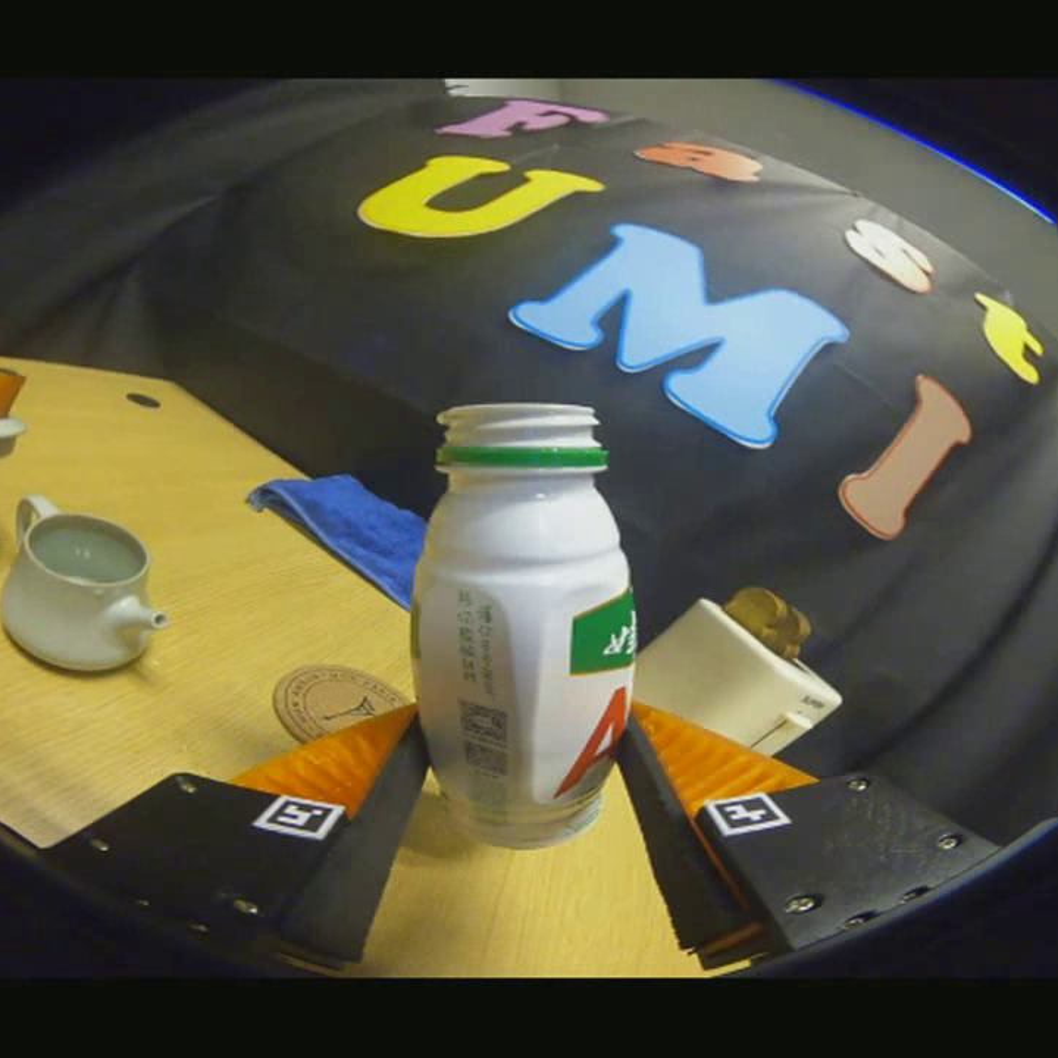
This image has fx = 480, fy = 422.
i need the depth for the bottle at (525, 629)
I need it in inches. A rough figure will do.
around 4 inches
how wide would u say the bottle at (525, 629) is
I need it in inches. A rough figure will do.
around 2 inches
